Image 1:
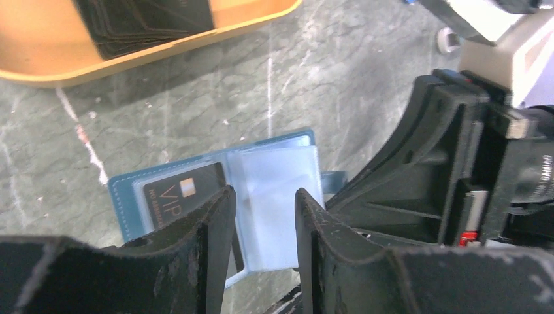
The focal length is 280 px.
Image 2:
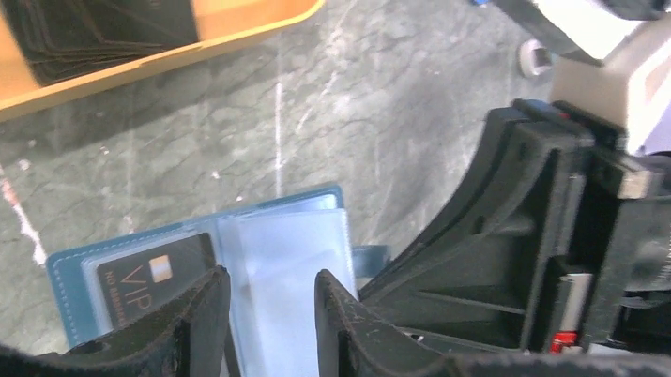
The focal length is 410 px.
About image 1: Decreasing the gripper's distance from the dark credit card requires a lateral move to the left.
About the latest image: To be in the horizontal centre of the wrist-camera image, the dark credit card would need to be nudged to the right.
